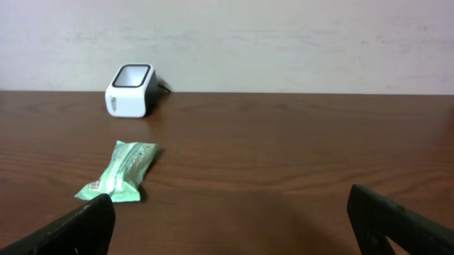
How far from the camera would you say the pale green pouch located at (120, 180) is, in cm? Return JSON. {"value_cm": 28.5}
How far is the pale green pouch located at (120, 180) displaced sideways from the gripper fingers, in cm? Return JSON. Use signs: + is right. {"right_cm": -13.0}
